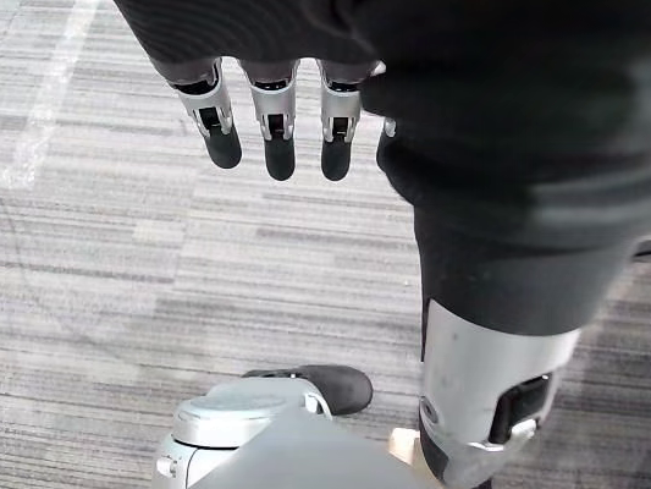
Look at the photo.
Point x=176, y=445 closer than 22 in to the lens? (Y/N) Y
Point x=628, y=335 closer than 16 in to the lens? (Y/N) N
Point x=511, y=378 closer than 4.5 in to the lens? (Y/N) Y
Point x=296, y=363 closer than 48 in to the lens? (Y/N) Y
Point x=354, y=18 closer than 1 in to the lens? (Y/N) N
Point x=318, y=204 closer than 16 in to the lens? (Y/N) N
